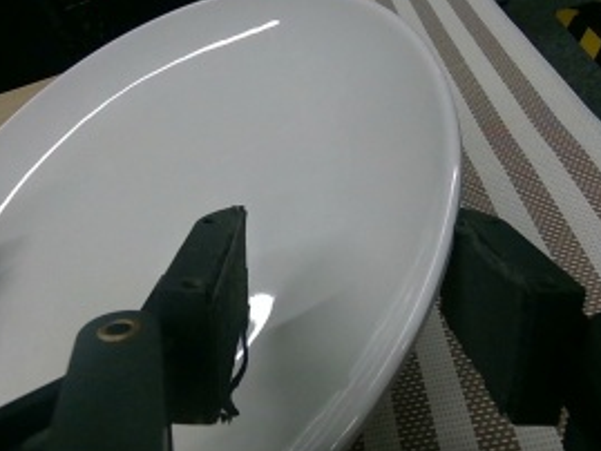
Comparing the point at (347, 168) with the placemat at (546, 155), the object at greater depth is the placemat at (546, 155).
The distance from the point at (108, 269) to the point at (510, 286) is 147 mm.
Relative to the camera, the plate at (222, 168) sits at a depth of 184 mm.
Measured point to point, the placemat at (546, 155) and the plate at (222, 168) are 143 mm apart.
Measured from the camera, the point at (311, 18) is 178 mm away.
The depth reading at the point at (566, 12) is 1407 mm.
